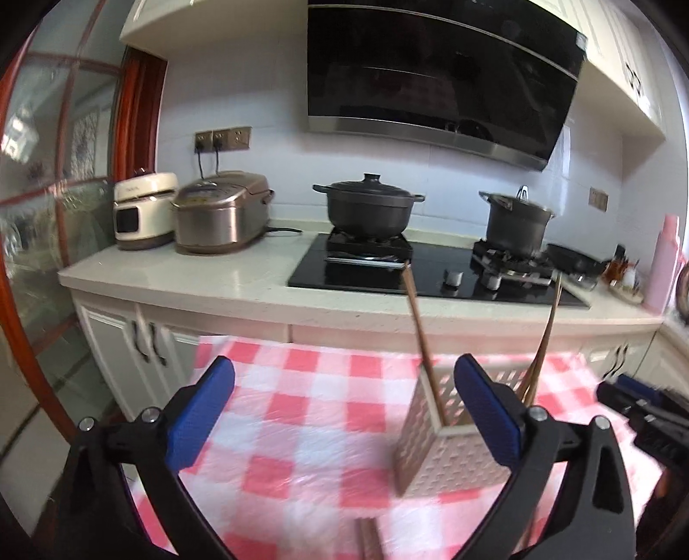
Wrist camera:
Tell me which of pixel (531,151) and pixel (500,434) is more distant from the lens.
Answer:
Pixel (531,151).
From where the camera is, is pixel (128,253) the more distant one compared to pixel (160,358)? Reply YES or NO.
Answer:
YES.
depth of pixel (283,194) relative to pixel (446,351), how much more
Answer:
47.8 cm.
In this picture, how far from the camera is pixel (219,197)?
Answer:
60.7 cm.
How distant is pixel (219,197) from pixel (283,194)?
Answer:
38.7 cm.
